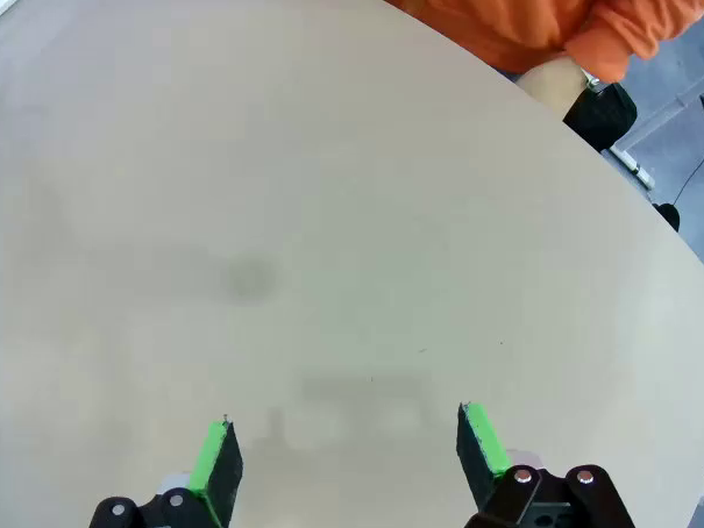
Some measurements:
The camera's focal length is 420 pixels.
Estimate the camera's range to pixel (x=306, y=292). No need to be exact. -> Somewhere near 26 cm.
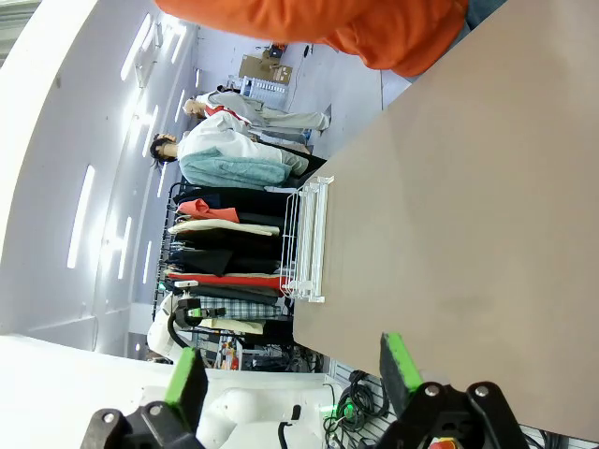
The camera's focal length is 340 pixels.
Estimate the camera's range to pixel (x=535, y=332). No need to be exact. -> Somewhere near 31 cm.
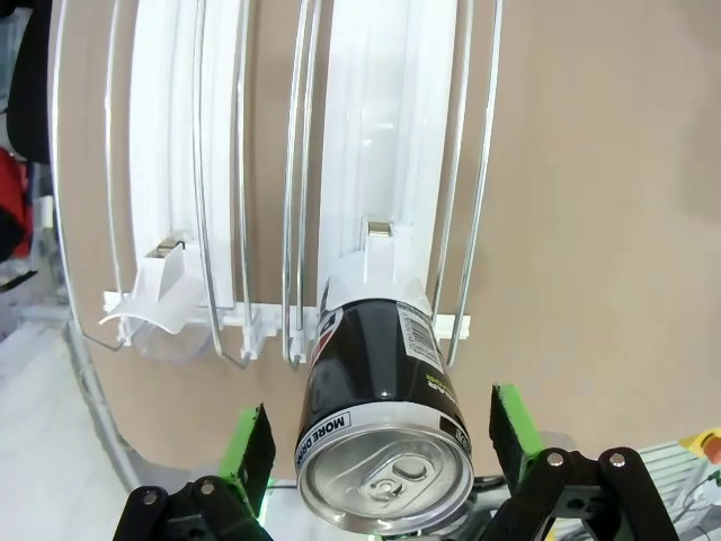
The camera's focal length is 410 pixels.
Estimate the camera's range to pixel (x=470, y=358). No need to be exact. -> Somewhere near 27 cm.
